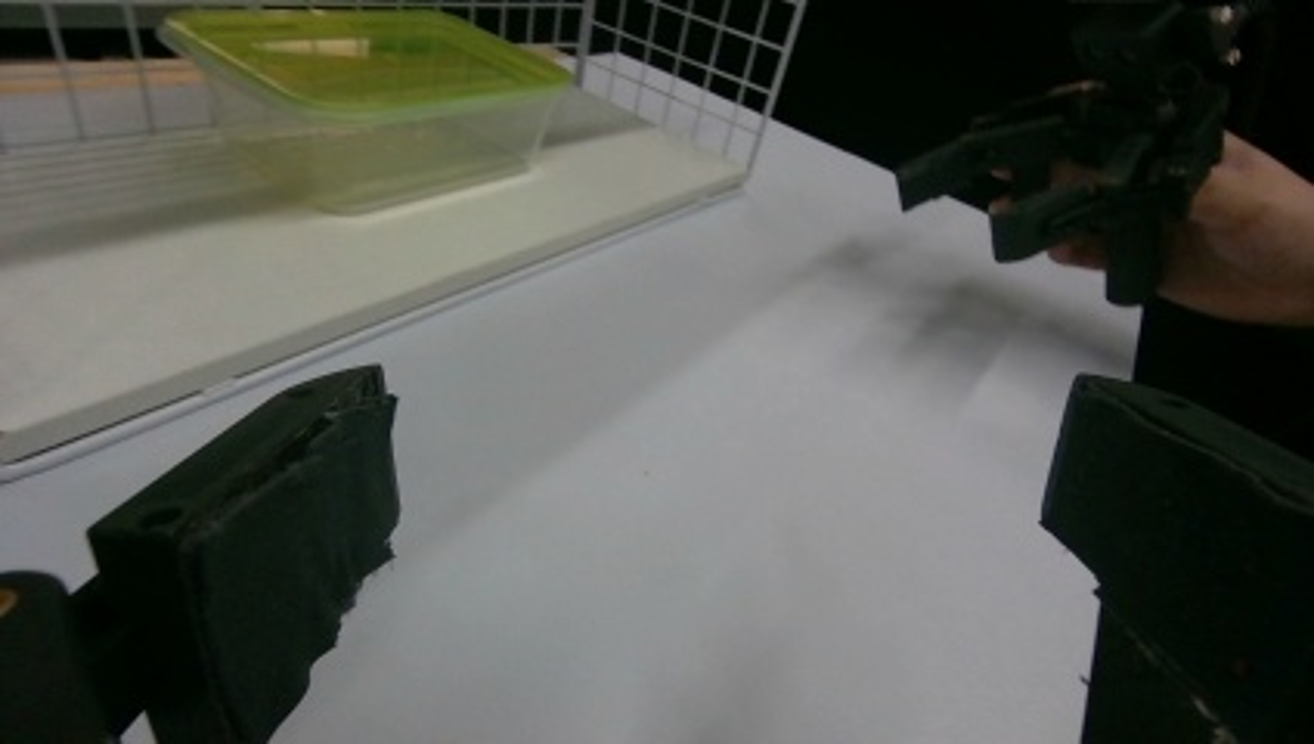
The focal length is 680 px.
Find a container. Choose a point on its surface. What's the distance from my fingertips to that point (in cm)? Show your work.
Where the fingertips would meet: at (714, 417), depth ≈ 11.4 cm
Container: at (385, 103), depth ≈ 25.4 cm
Ahead = object depth − fingertip depth = 25.4 − 11.4 = 14.0 cm
Right of the fingertips ≈ -11.2 cm
Down from the fingertips ≈ -10.9 cm
Distance = √(ahead² + right² + down²) = √(14.0² + (-11.2)² + (-10.9)²) = 21.0 cm
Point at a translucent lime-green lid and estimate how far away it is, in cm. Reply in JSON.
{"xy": [345, 63], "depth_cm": 33.4}
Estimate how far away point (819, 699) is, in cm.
17.6
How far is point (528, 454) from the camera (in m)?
0.22
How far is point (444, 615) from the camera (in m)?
0.17
